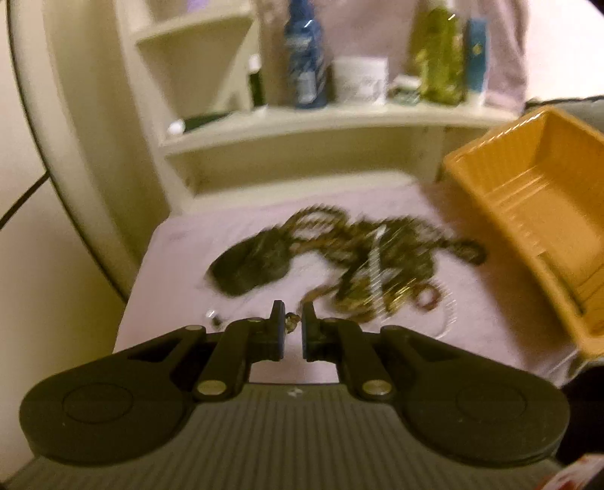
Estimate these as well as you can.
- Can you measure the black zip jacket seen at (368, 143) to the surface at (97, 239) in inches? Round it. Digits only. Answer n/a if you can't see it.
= n/a
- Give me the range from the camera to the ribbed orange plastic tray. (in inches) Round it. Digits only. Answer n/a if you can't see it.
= 10
